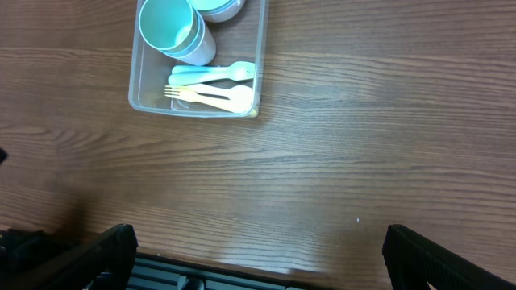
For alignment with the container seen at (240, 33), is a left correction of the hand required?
yes
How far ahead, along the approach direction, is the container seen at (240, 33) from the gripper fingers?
0.412 m
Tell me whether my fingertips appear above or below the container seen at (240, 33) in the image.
below
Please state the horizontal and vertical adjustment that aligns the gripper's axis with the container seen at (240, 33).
left: 0.029 m; up: 0.058 m
